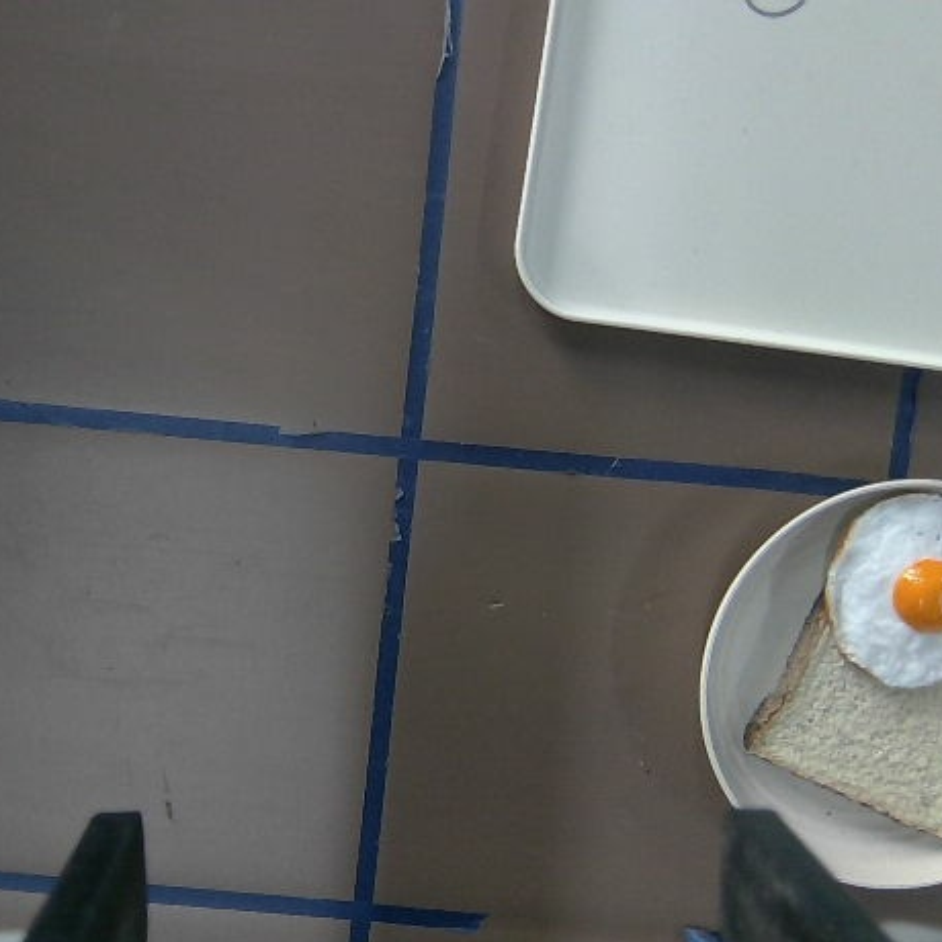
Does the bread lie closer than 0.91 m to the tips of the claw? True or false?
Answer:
true
